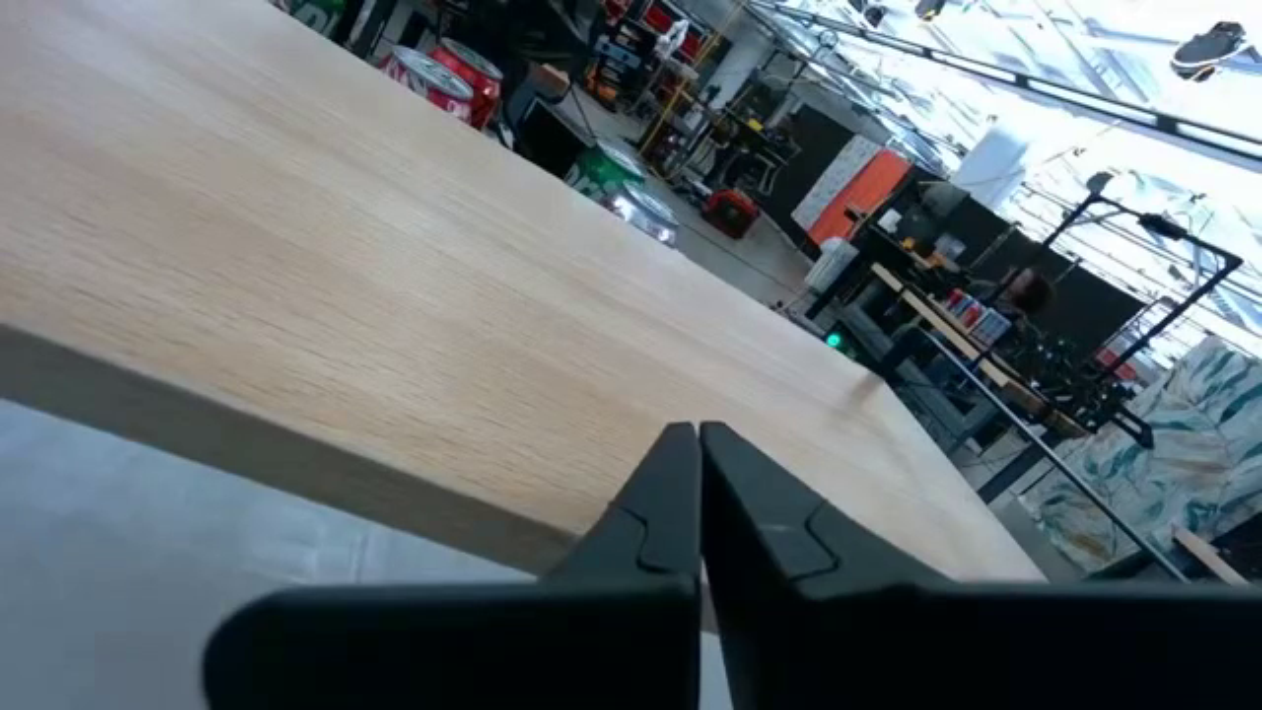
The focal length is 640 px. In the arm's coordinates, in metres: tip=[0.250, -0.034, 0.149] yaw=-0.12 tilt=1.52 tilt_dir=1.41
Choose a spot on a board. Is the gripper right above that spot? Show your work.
Board: pixel (353, 257)
Spot straight below the gripper: (639, 520)
Gap right in the image ≈ -0.068 m
Gap up in the image ≈ 0.031 m
Image right, in the arm's axes = (cos(yaw), sin(yaw)) = (cos(-0.12), sin(-0.12)) = (0.993, -0.120)
Image up, in the arm's axes = (-sin(yaw), cos(yaw)) = (0.120, 0.993)
Move = gap right × image right + gap up × image up = -0.068 × (0.993, -0.120) + 0.031 × (0.120, 0.993) = (-0.064, 0.039) m
Target = tip + move = (0.250, -0.034) + (-0.064, 0.039) = (0.186, 0.005) m
Distance to move = √((-0.064)² + 0.039²) = 0.075 m
Lined up (within 0.02 m)? 0.075 ≥ 0.02, so no
